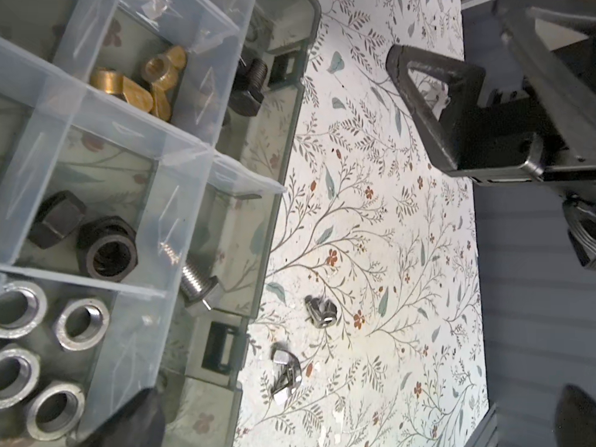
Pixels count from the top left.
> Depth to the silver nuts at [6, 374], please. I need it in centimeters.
20.8 centimeters
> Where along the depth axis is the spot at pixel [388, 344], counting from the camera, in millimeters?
454 millimeters
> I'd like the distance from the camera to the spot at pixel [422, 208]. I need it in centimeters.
52.5 centimeters
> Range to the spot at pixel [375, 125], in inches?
17.4 inches
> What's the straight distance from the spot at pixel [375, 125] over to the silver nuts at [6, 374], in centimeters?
36.3 centimeters
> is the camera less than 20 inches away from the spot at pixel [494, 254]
no
